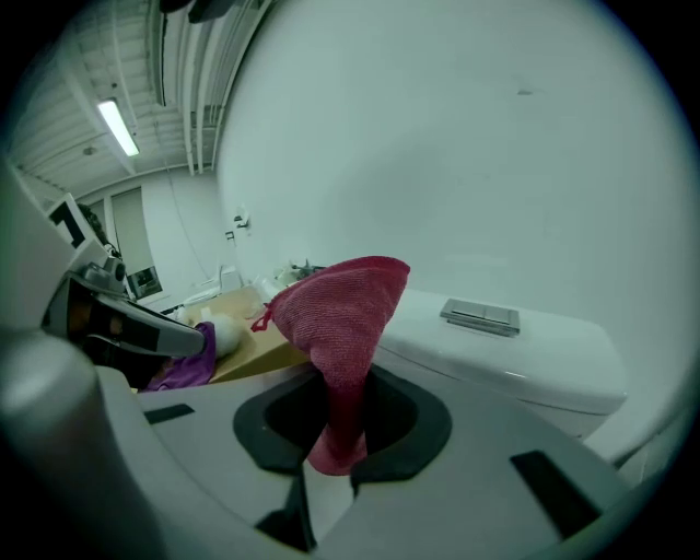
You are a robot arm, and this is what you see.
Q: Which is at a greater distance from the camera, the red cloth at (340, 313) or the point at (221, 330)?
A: point at (221, 330)
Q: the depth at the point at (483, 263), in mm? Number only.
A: 257
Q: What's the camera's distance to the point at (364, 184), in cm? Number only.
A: 39.7
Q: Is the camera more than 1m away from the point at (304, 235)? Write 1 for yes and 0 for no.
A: 0
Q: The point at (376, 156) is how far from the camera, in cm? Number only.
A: 34.6
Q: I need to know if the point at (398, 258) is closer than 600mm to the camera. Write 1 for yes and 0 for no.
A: 1
